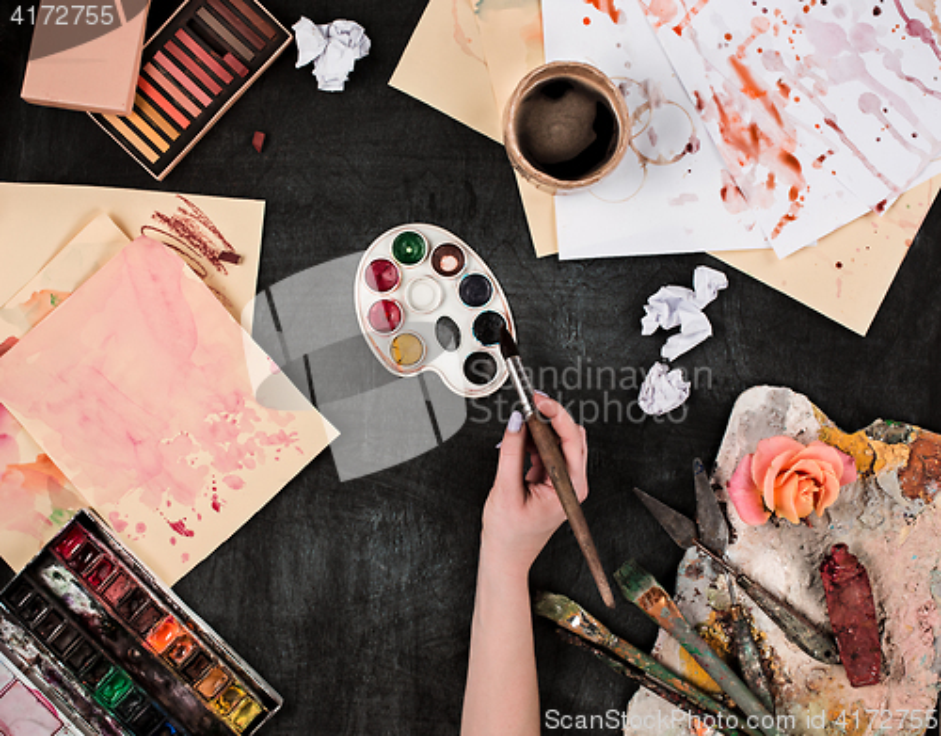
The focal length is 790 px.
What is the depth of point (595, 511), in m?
0.569
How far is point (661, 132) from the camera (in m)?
0.559
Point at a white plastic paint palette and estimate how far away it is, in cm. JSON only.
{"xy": [433, 309], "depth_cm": 56.2}
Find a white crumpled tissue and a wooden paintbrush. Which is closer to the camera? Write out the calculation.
White crumpled tissue: pixel (684, 311), depth ≈ 56.2 cm
Wooden paintbrush: pixel (554, 464), depth ≈ 47.3 cm
Depths: 47.3 < 56.2
Answer: wooden paintbrush
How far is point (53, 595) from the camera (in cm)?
54.6
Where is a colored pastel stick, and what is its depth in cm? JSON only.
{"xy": [204, 55], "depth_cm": 54.7}
